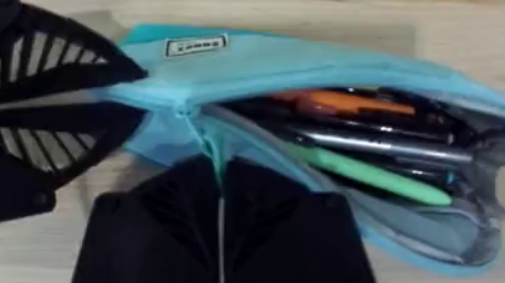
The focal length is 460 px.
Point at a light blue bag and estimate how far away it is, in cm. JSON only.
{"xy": [209, 66], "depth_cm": 20.4}
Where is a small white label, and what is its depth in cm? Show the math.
Location: (190, 42)
Edge pixels: (165, 48), (227, 43)
Apparent span = √((227 - 165)² + (48 - 43)²) = 62 px
Actual span ≈ 3.3 cm
Distance from the camera = focal length · actual span / apparent span = 460 · 3.3 / 62 = 24.5 cm
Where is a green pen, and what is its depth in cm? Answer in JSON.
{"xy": [328, 160], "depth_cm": 24.0}
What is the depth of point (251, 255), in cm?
14.4
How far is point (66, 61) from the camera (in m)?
0.188
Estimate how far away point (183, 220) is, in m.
0.157
